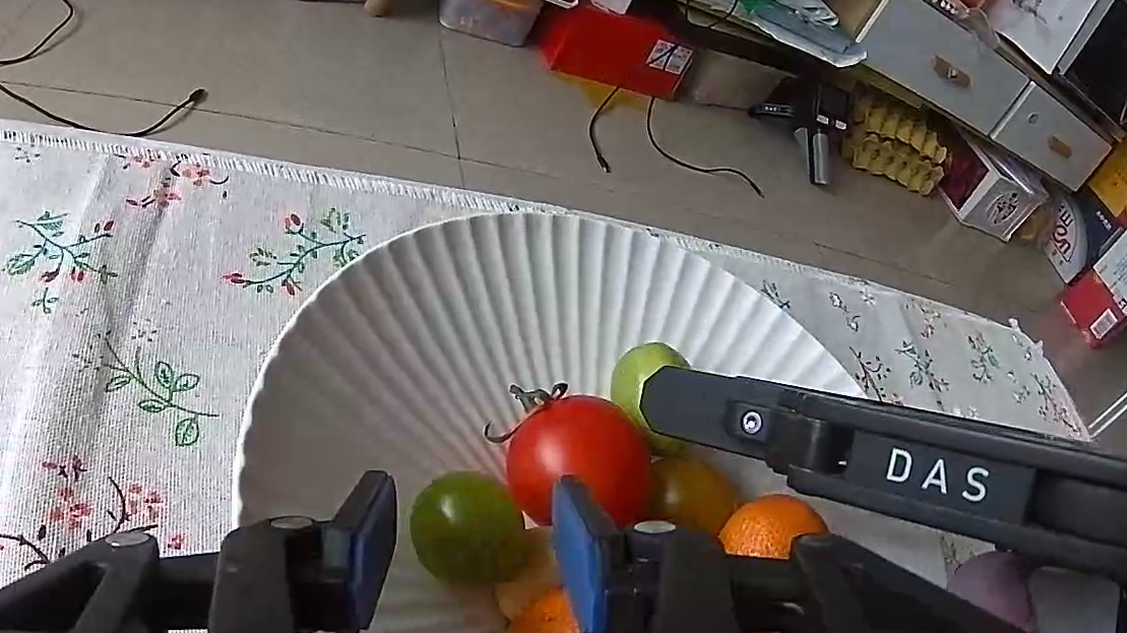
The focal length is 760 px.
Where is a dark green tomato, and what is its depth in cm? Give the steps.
Position in the image: (467, 528)
Edges: (417, 557), (518, 509)
Size in the image = sqrt((518 - 417)^2 + (557 - 509)^2) = 112 px
Physical size: about 2.6 cm
Distance = focal length * physical size / size in the image = 760 * 2.6 / 112 = 17.6 cm
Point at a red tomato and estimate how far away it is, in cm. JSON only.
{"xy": [579, 457], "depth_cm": 18.7}
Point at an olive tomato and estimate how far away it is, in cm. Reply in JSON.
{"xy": [691, 493], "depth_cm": 20.0}
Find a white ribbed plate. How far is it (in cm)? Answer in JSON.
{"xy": [457, 295], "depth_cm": 21.6}
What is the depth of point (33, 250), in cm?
20.9
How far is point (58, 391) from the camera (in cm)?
18.4
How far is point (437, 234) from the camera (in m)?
0.217
